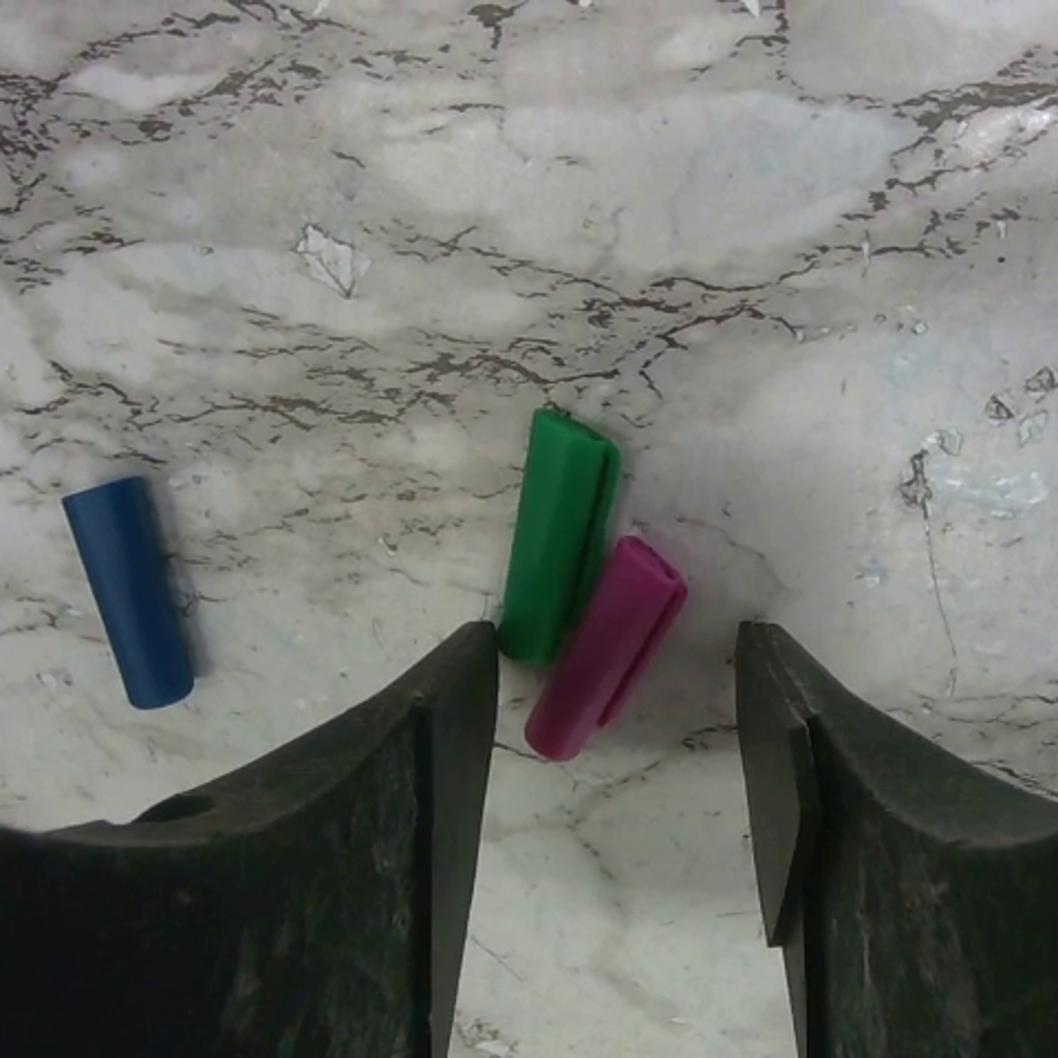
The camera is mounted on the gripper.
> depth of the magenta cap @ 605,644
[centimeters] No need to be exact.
Approximately 14 centimeters
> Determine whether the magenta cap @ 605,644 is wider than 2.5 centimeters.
No
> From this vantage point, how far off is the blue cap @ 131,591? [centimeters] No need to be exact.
Approximately 15 centimeters
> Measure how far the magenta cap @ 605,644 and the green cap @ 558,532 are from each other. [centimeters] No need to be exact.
Approximately 2 centimeters
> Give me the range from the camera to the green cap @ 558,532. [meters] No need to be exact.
Approximately 0.14 meters
